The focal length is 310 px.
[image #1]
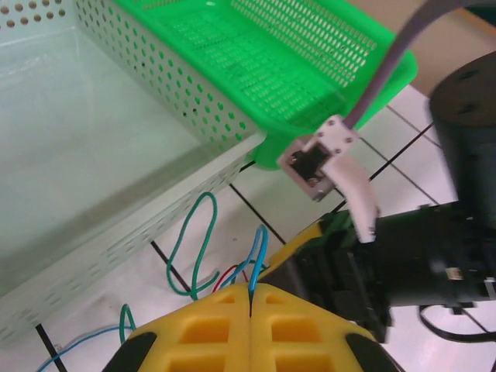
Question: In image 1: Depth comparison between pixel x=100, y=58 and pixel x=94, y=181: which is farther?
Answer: pixel x=100, y=58

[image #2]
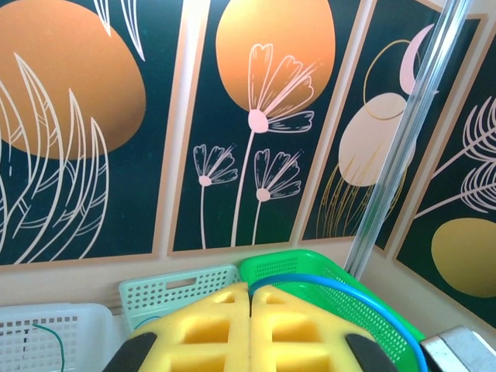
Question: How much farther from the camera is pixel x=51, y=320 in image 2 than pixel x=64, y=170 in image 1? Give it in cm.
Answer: 17.1 cm

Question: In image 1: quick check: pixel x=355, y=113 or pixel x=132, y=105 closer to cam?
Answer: pixel x=355, y=113

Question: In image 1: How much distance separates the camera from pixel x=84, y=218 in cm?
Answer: approximately 26.9 cm

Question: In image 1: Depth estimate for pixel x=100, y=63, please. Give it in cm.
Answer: approximately 37.6 cm

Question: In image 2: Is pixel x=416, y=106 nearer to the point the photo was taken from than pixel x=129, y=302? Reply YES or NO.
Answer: NO

